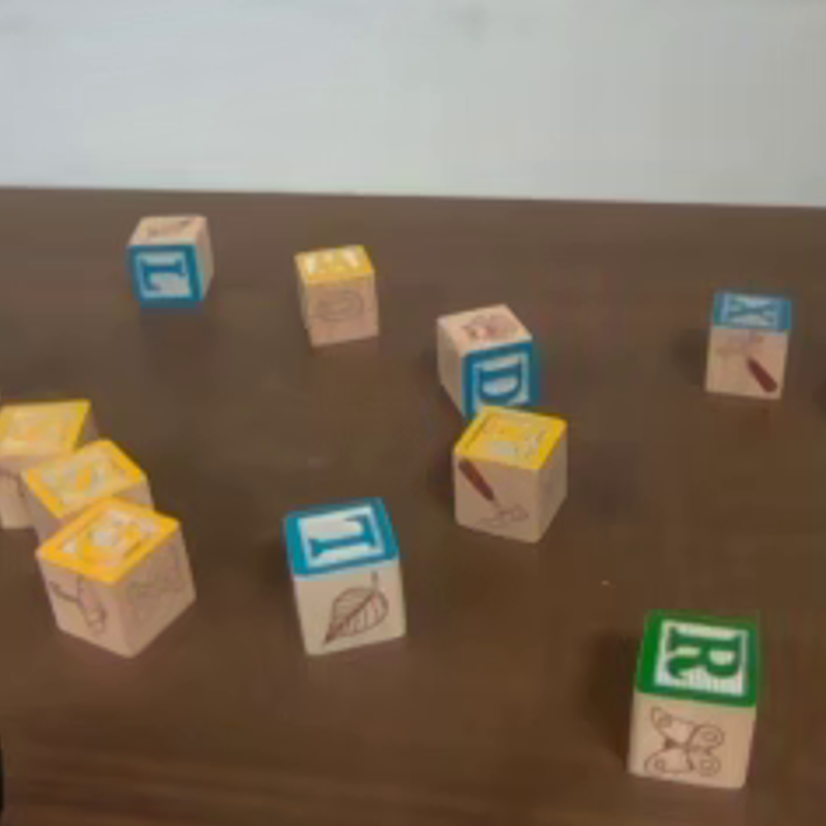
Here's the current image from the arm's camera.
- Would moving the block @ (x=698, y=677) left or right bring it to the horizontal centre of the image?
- Left
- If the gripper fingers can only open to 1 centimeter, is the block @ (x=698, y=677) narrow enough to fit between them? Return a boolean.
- False
